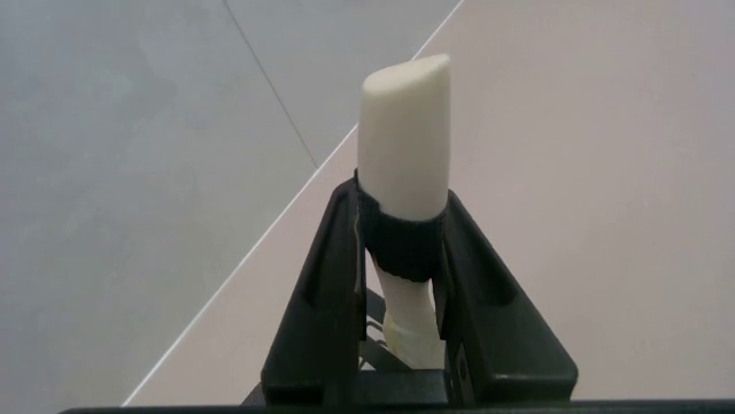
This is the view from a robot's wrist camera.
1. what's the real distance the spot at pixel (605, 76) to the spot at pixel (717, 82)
142 mm
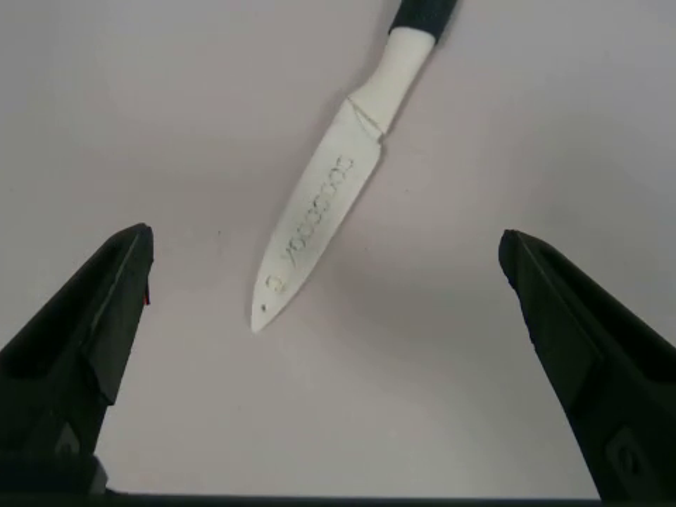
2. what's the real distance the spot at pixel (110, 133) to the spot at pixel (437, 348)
216 mm
